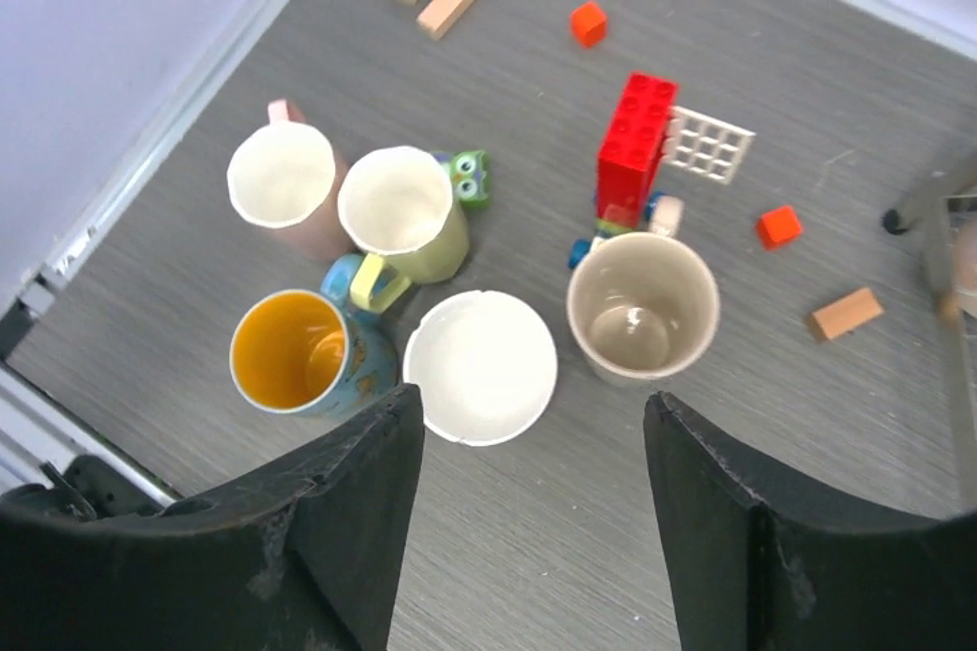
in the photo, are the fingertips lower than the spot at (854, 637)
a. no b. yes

a

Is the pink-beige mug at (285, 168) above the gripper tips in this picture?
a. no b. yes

b

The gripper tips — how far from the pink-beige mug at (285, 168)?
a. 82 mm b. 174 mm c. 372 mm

c

